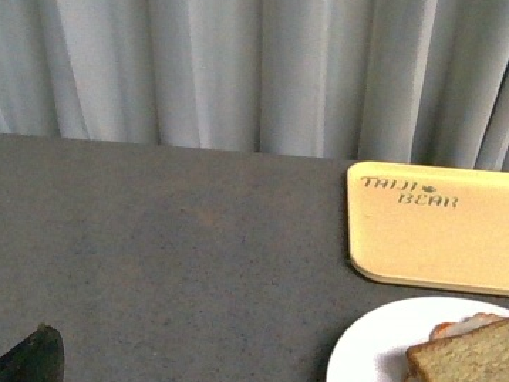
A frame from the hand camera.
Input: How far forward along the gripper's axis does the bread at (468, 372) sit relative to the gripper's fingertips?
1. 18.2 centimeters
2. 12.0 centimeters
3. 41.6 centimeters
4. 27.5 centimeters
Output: 1.
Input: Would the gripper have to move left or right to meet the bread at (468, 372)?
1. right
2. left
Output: 1.
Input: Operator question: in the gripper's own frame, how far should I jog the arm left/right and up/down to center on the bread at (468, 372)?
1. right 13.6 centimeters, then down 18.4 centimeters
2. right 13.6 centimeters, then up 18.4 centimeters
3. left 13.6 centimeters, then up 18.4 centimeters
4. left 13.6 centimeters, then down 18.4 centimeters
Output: 1.
